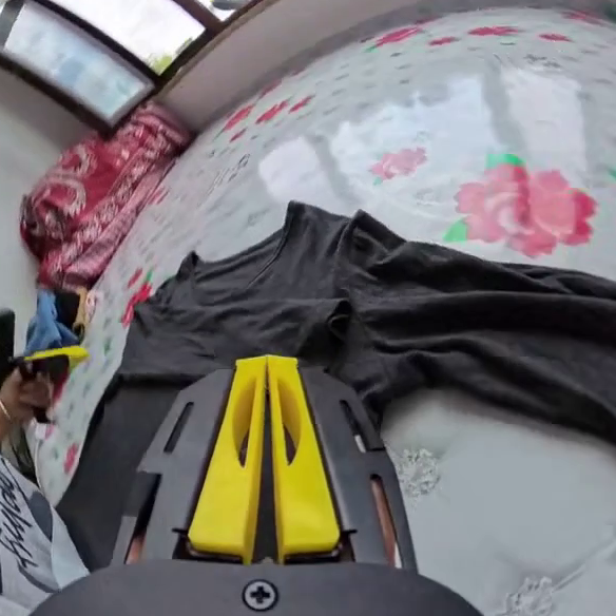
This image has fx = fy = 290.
What distance separates point (135, 301) from the camera (cm)? Return JSON. -> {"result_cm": 61.1}
What distance separates point (335, 135) from the camera (cm)? Return JSON. -> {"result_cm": 52.0}
What distance separates point (87, 162) from the camera (cm)? Return JSON. -> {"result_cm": 107.2}
